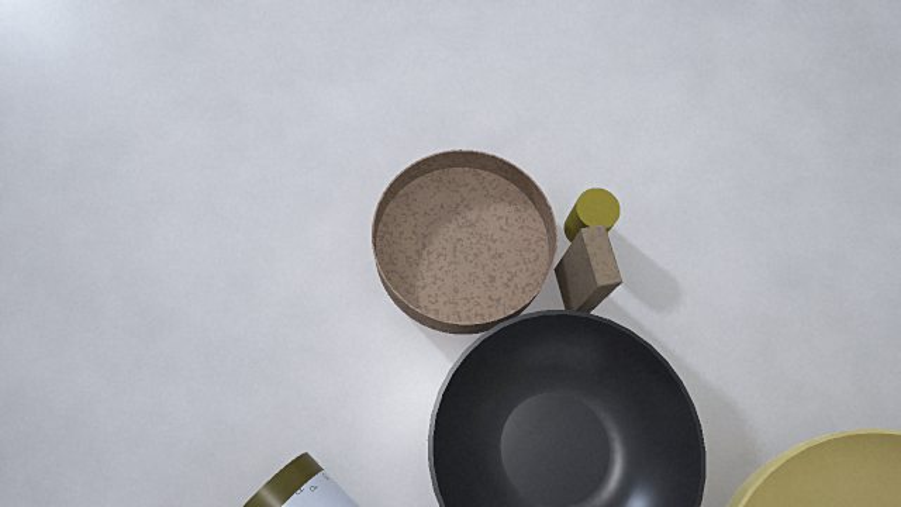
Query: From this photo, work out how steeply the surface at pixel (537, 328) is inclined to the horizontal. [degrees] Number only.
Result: 56
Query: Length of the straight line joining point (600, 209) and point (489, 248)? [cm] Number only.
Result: 8
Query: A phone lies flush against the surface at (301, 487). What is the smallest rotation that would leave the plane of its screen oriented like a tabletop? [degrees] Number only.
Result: 39
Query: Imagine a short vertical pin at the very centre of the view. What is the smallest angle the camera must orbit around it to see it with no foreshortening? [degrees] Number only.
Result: 71
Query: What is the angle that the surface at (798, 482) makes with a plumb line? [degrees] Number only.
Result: 51
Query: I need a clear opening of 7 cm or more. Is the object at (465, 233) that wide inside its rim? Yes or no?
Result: yes
